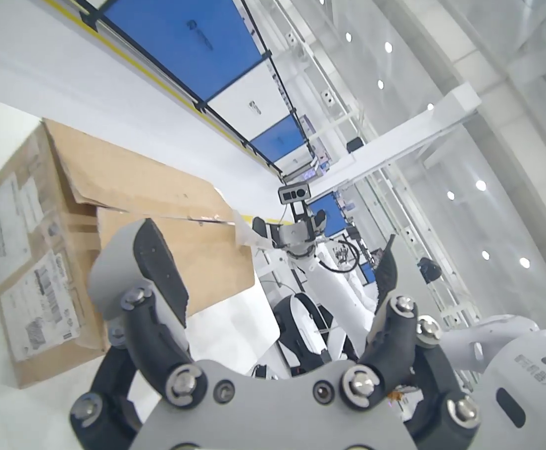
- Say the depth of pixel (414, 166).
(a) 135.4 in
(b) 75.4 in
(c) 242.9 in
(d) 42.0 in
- (c) 242.9 in
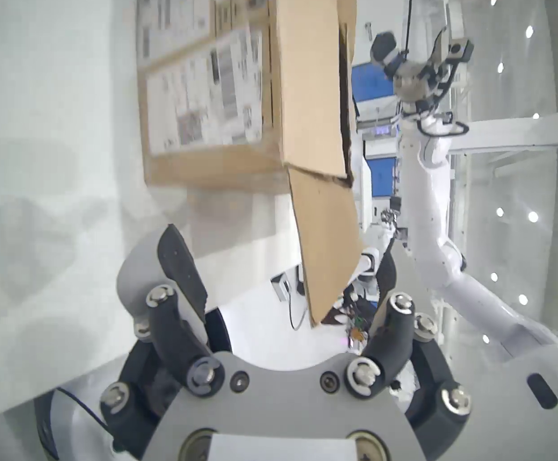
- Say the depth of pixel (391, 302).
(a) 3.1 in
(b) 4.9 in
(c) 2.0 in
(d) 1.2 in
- (a) 3.1 in
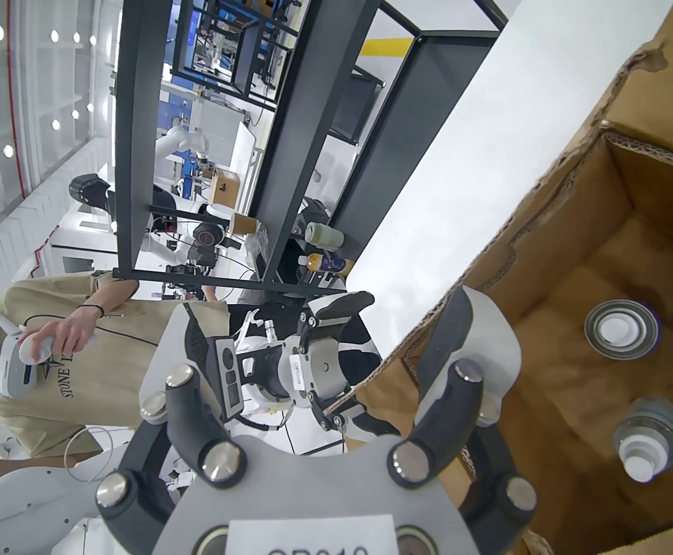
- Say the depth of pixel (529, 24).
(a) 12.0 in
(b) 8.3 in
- (a) 12.0 in
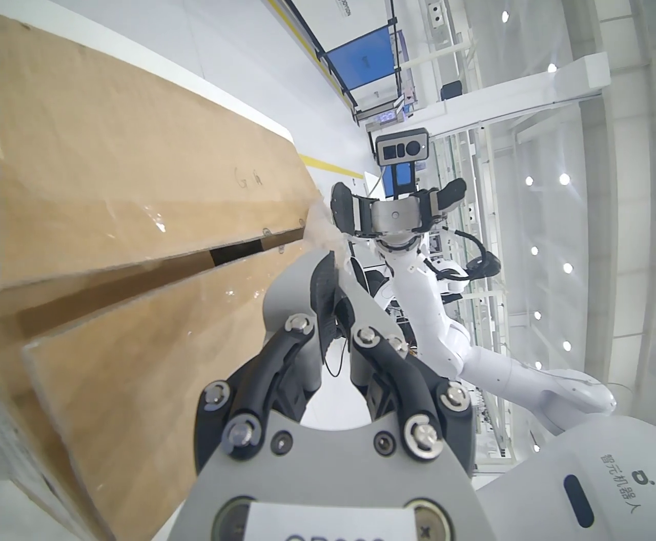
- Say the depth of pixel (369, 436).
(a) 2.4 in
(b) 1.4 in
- (a) 2.4 in
